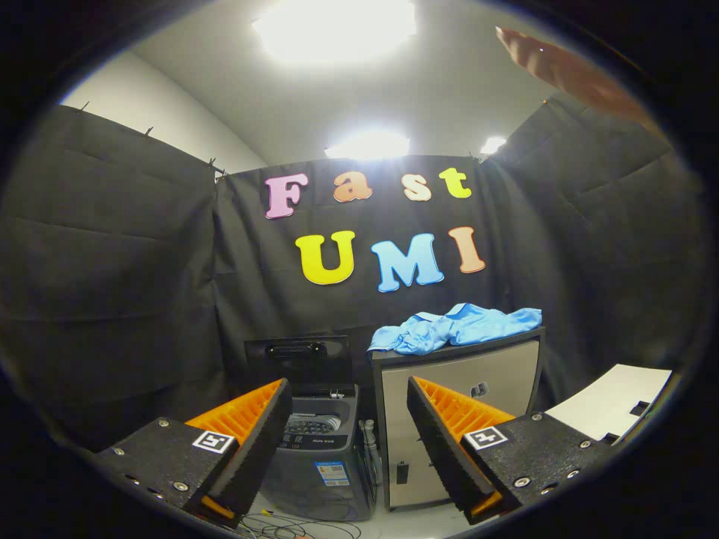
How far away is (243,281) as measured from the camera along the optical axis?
3.739 ft

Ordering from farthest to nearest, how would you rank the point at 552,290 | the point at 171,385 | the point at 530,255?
the point at 530,255
the point at 552,290
the point at 171,385

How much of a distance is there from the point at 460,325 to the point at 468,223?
105.1 centimetres

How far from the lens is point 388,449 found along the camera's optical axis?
0.399 metres

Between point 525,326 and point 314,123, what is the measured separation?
303.6 cm

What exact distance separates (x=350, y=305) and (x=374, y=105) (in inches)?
98.43

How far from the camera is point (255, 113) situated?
2.006 meters

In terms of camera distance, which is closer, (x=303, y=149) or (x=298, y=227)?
(x=298, y=227)

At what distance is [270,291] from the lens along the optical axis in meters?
1.204

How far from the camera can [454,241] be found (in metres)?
1.326

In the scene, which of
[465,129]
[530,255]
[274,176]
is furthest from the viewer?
[465,129]

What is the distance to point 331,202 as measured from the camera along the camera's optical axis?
1394 mm

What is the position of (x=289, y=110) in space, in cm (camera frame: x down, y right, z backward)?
(-204.4, -75.3, -208.7)

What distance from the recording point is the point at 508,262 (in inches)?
49.15

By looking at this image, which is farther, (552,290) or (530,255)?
(530,255)

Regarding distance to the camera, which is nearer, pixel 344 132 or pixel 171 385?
pixel 171 385

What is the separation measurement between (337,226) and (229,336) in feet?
2.924

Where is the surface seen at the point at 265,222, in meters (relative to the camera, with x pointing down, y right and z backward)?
(-0.304, -0.521, -1.276)

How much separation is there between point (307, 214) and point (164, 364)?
44.93 inches

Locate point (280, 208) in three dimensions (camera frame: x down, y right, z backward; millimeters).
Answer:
(-408, -452, -1326)

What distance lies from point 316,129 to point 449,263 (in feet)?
8.215

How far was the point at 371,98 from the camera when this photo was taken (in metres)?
2.028

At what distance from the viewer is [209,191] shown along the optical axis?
118.3 centimetres
